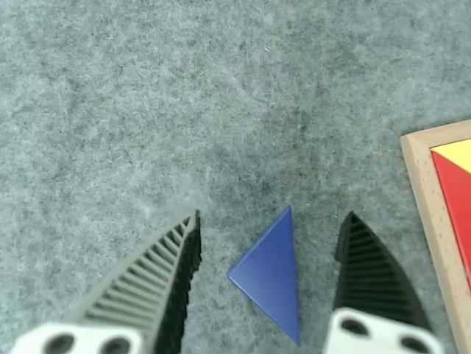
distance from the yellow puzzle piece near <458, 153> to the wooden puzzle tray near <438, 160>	0.5 in
